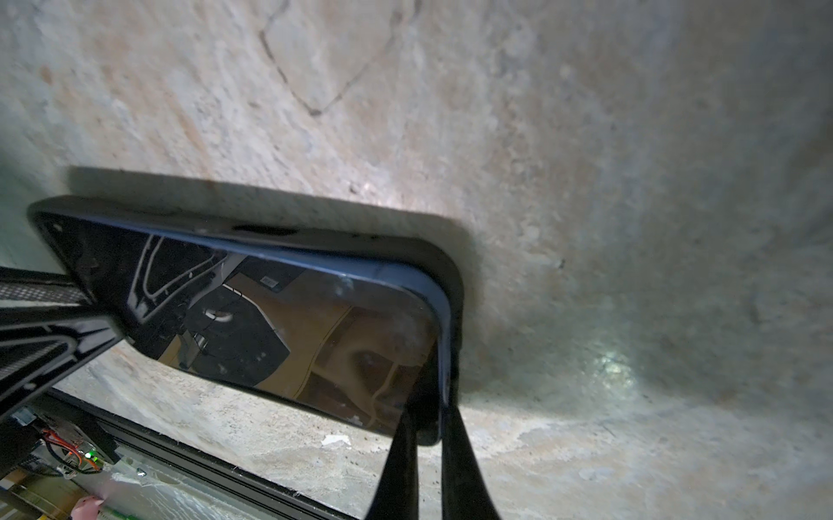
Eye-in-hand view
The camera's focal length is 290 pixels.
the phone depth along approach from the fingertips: 1.0 centimetres.
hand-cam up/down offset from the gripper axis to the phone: Up: 3.1 centimetres.
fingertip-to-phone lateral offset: Left: 3.4 centimetres.
